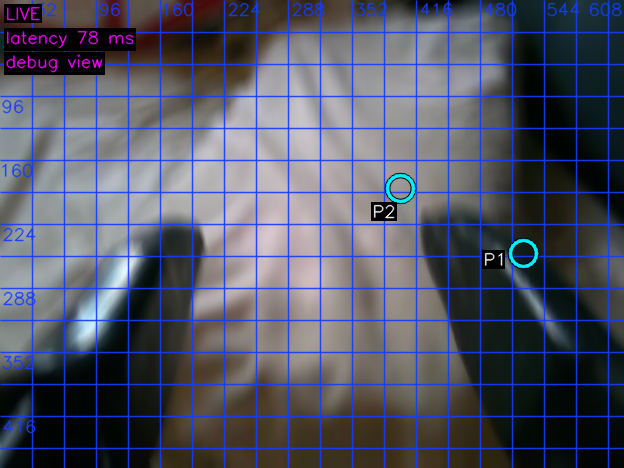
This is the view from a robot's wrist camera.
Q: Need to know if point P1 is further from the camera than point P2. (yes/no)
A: no
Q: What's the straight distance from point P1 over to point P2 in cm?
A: 27.1 cm
